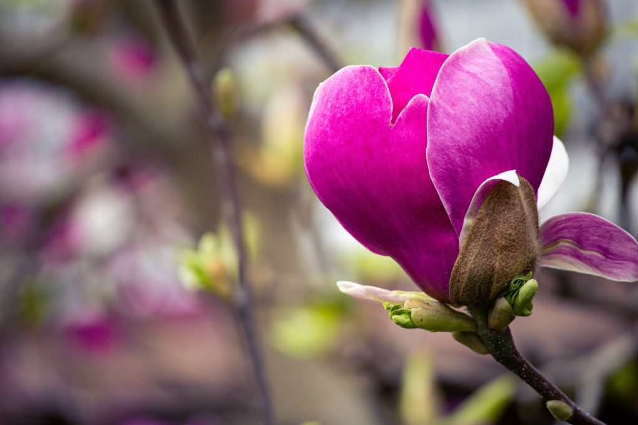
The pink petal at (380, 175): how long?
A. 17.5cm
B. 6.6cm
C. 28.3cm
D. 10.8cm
B
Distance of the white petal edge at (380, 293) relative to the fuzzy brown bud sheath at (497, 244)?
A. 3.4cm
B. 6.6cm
A
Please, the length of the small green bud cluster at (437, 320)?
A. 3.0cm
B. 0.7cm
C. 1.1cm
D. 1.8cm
A
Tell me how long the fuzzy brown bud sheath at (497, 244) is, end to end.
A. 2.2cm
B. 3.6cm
B
